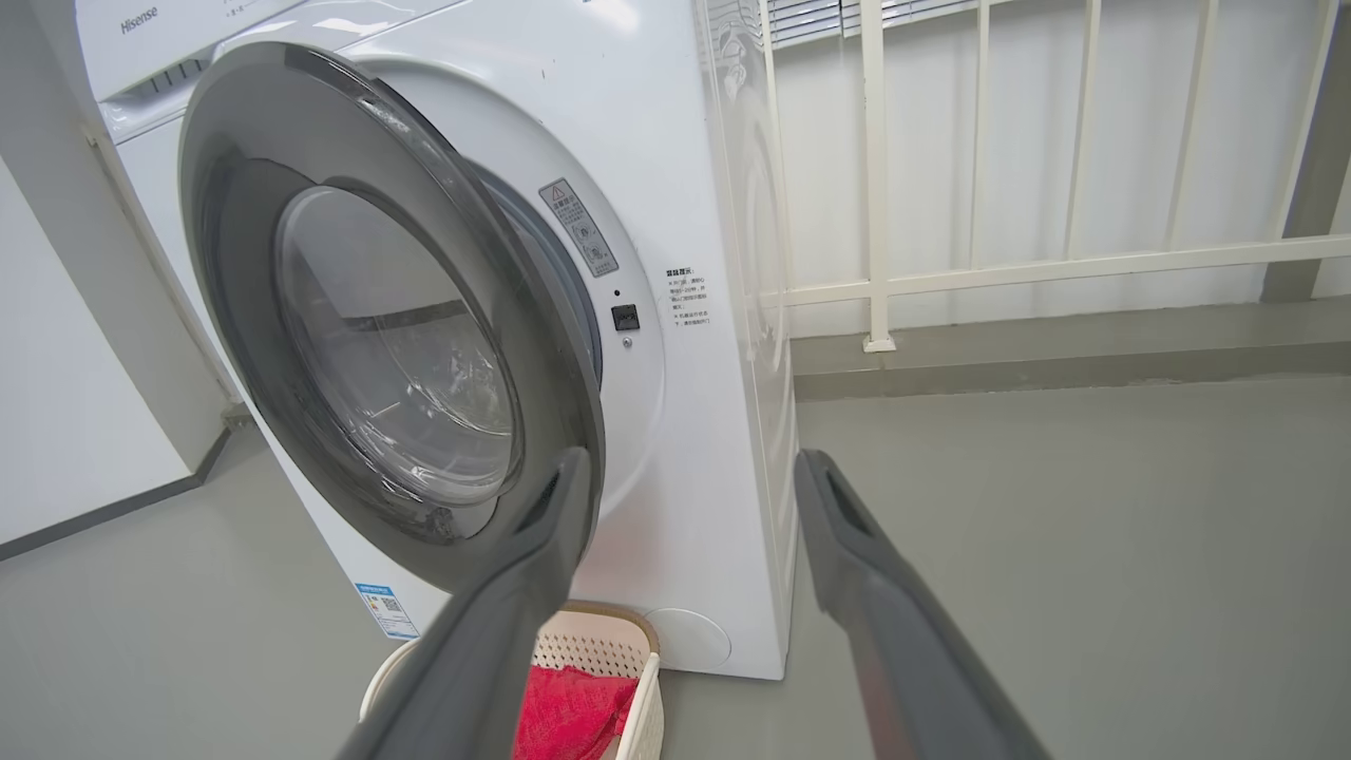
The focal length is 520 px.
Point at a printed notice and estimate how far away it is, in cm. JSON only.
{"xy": [687, 286], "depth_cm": 42.1}
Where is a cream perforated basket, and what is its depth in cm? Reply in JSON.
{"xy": [597, 640], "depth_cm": 62.1}
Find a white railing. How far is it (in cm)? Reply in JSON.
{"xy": [847, 291], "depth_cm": 134.0}
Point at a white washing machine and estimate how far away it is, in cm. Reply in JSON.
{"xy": [467, 186], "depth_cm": 29.6}
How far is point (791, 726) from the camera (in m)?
0.595
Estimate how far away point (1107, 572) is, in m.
0.700
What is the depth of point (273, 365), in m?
0.563
